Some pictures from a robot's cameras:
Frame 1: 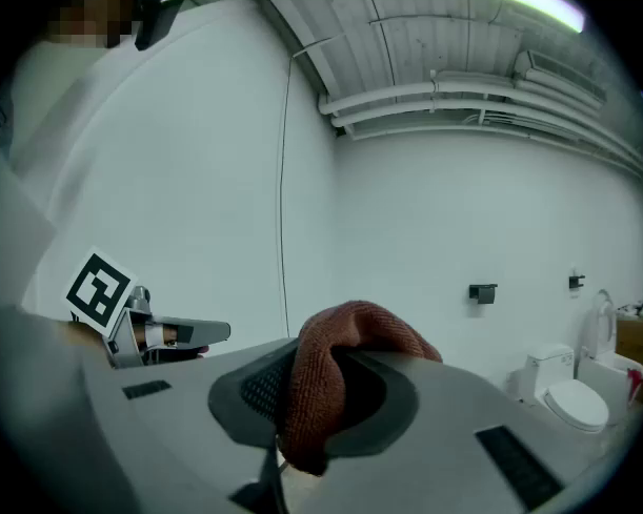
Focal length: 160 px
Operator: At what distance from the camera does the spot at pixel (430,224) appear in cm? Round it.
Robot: 109 centimeters.
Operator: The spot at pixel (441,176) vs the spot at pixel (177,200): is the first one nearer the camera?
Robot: No.
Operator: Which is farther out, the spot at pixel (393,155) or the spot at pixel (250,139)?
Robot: The spot at pixel (393,155).
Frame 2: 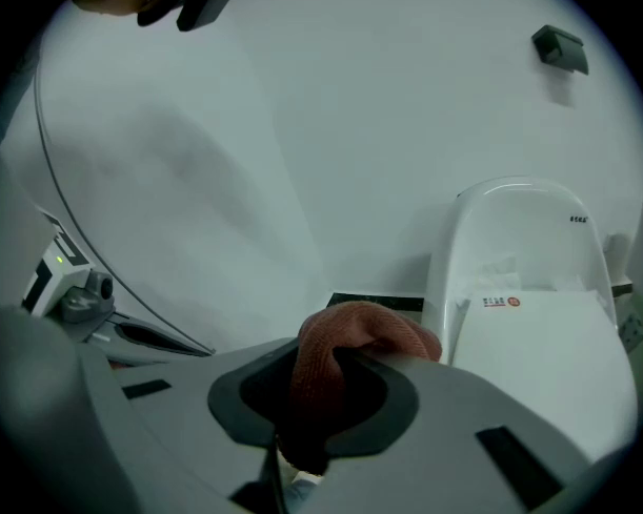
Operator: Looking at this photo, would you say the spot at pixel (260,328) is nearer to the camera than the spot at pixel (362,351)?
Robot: No.
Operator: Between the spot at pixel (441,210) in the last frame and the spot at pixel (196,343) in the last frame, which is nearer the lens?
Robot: The spot at pixel (196,343) in the last frame.
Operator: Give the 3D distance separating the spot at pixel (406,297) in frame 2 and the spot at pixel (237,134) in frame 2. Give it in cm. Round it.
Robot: 95 centimeters.
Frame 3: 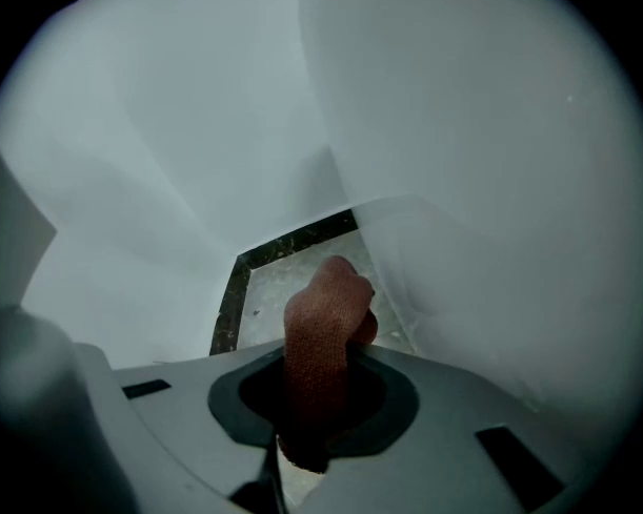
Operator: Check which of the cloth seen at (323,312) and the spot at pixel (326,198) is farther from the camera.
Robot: The spot at pixel (326,198).
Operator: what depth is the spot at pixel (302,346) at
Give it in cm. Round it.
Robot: 8 centimeters.
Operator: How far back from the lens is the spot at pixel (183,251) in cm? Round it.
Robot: 39 centimeters.
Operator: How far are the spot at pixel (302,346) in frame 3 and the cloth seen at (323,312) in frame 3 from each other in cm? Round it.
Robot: 2 centimeters.
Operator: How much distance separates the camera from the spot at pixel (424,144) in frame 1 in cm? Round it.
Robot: 116 centimeters.
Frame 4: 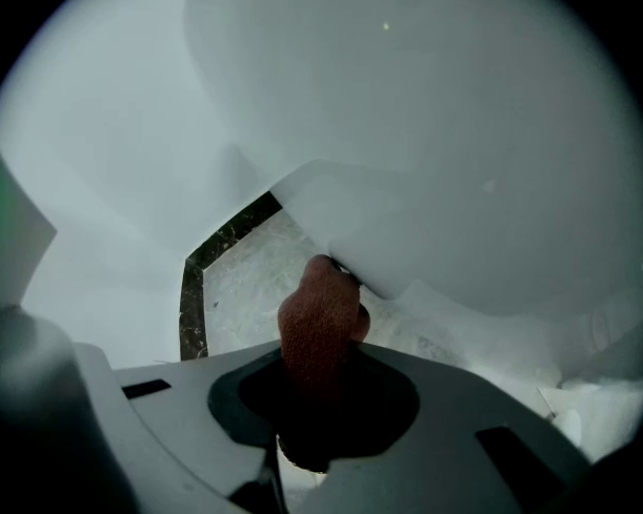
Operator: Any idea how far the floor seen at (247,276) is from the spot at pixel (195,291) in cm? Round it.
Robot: 24 centimeters.
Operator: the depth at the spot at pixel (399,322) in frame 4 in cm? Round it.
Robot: 27 centimeters.
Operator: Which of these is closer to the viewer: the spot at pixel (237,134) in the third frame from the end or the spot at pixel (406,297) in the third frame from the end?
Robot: The spot at pixel (237,134) in the third frame from the end.
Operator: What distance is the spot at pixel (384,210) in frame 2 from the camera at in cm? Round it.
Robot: 56 centimeters.
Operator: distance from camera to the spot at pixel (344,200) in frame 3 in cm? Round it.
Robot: 52 centimeters.
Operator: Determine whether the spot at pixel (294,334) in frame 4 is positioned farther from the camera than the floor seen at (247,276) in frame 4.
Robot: No.
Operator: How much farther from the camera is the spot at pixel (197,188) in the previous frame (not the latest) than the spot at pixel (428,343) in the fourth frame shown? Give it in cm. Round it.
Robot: 20 centimeters.
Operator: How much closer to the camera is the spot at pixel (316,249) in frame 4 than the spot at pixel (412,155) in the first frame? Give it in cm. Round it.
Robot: 76 centimeters.
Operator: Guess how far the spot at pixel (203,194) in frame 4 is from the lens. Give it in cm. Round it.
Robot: 45 centimeters.
